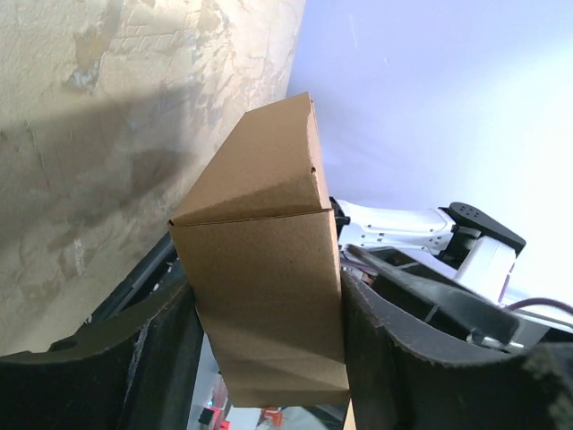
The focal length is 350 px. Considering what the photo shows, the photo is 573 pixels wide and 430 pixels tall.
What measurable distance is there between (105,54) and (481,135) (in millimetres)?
721

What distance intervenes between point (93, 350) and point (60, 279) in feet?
0.44

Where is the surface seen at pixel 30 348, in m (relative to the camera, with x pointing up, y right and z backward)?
(-0.064, -0.128, -0.169)

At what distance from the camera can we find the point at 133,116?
198 mm

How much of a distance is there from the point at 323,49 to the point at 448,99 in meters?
0.26

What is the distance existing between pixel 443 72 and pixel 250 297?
2.258 ft

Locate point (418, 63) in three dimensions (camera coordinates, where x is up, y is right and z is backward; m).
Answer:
(0.294, 0.240, -0.658)

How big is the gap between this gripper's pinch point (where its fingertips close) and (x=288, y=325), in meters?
0.03

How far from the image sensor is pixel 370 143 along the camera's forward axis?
2.481 ft

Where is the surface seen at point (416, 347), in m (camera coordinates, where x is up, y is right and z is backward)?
(-0.026, 0.025, -0.069)

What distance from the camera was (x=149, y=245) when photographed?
269mm

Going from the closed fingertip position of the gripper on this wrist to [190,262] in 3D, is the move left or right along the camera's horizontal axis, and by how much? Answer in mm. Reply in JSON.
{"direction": "left", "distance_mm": 25}

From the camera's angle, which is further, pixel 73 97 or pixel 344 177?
pixel 344 177

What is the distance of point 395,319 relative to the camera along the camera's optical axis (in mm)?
90

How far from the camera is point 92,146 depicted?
171mm

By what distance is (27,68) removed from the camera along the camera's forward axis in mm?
125

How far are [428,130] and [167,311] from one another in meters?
0.73

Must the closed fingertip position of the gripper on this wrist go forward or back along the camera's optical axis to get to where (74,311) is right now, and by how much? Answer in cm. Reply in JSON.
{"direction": "forward", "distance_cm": 4.8}

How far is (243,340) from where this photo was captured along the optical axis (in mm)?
127

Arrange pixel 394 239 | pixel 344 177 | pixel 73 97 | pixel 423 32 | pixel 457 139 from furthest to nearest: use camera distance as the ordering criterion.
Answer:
pixel 344 177 → pixel 457 139 → pixel 423 32 → pixel 394 239 → pixel 73 97

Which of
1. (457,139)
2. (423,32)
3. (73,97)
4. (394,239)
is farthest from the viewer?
(457,139)

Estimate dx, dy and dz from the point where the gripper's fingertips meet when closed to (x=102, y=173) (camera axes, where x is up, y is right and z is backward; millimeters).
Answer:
(48, -93, -37)

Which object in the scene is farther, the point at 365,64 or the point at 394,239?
the point at 365,64

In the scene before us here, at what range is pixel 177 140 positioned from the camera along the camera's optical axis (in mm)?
265

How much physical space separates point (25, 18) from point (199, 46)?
14.8 cm

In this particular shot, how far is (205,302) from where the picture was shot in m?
0.12
